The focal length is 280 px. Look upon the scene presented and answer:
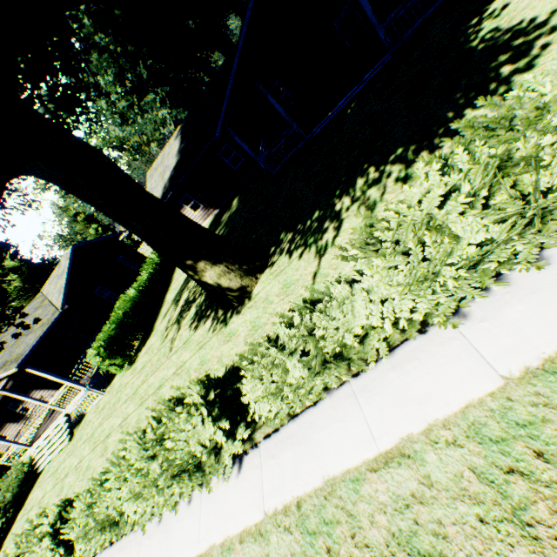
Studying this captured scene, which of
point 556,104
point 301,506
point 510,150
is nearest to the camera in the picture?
point 556,104

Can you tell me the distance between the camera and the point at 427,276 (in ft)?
13.0

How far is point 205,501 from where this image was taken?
5516 millimetres

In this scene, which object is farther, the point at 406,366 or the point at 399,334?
the point at 399,334

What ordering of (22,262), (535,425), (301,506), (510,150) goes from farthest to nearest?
(22,262) > (301,506) > (510,150) > (535,425)

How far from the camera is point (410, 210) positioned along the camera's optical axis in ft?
13.1

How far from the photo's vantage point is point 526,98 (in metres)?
3.82

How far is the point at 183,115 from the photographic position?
2103 inches

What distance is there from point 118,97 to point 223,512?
34508 millimetres

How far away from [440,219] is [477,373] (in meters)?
2.03

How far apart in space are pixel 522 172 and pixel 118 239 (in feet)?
98.4

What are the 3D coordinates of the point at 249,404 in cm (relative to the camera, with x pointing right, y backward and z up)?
(-62, -589, -266)

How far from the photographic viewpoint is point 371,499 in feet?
11.3

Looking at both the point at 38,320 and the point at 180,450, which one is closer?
the point at 180,450

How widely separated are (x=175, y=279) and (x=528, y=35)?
19636 mm

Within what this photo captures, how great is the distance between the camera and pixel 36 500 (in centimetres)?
1481

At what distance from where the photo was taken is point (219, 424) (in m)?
5.37

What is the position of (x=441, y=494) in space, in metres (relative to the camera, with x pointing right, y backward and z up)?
(1.76, -3.00, -2.33)

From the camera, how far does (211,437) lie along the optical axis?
5.40m

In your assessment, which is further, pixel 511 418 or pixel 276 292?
pixel 276 292

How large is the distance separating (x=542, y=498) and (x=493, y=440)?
52 cm

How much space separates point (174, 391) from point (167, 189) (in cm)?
1575

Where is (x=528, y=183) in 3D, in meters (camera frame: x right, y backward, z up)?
(3.20, -3.56, 1.22)
